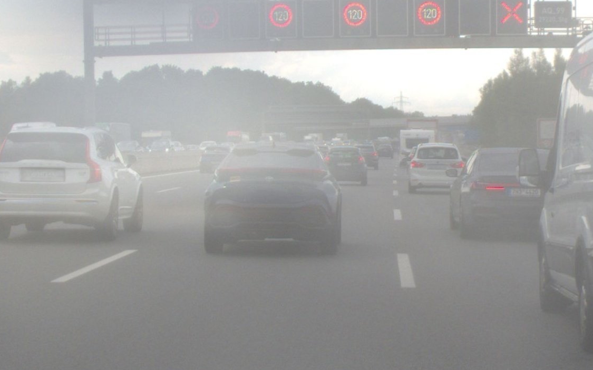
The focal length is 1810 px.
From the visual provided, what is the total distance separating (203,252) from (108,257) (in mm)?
2421

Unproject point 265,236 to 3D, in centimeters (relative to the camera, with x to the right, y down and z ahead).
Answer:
(-39, 65, 2288)

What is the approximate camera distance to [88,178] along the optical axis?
83.8 feet

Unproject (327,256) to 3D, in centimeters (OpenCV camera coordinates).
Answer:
(38, 89, 2286)

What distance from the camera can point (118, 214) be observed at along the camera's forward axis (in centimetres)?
2649

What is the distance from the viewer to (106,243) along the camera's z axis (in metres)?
25.6

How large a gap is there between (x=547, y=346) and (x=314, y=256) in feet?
29.5

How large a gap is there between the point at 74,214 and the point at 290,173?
13.4ft

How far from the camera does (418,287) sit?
19.7 meters

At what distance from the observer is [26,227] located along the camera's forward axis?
25620 millimetres

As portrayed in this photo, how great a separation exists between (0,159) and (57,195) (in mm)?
964

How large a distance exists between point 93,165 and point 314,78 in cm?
430

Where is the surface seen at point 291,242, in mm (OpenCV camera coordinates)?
(-68, 730, 22828)

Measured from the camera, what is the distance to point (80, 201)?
2550cm

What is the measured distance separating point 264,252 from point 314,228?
0.69 meters

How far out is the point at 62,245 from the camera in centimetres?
2548

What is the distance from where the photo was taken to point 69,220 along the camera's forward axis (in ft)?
83.4

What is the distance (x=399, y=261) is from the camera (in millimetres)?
23835
